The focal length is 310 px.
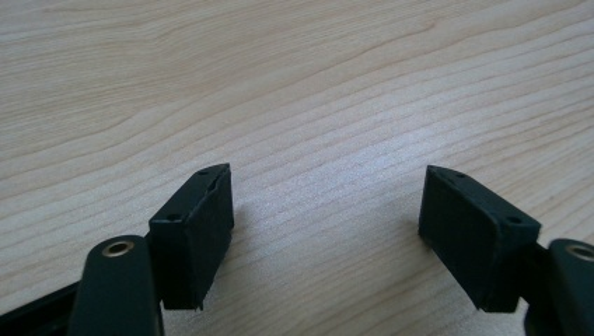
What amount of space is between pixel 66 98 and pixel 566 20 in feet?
0.839

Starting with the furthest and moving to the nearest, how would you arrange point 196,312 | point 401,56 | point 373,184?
point 401,56
point 373,184
point 196,312

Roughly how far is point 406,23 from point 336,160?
0.097 meters

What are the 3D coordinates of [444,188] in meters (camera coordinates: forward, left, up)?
(0.078, -0.038, -0.005)

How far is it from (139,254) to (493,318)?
98 mm

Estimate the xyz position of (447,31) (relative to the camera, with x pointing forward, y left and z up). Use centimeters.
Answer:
(15.9, -7.9, 7.2)

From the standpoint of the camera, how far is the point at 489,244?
0.061m

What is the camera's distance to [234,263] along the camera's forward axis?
0.328 ft

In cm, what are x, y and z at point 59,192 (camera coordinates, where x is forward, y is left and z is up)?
(11.3, 8.9, -0.9)

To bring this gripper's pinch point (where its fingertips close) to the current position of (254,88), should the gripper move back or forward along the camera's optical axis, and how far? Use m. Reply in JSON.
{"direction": "forward", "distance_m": 0.025}

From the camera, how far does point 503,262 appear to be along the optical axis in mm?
60

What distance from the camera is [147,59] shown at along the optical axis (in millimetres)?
149

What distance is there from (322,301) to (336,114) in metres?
0.075

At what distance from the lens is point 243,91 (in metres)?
0.138

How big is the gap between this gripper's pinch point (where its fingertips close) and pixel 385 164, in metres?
0.027

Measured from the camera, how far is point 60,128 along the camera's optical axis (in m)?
0.128

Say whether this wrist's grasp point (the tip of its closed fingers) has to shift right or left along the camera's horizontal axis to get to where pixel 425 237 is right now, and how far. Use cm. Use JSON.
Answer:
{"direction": "right", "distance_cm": 3.3}

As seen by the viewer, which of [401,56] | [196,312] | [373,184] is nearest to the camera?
[196,312]

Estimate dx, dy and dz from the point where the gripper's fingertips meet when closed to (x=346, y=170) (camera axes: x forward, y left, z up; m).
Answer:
(0.004, -0.010, 0.007)

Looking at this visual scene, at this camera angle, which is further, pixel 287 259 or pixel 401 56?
pixel 401 56

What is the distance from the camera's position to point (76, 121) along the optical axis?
0.426 feet

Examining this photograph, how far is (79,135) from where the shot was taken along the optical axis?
126mm

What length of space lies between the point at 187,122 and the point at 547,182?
145mm

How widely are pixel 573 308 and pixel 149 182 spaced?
4.78 inches

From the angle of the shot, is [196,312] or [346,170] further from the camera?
[346,170]

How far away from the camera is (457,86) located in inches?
5.50
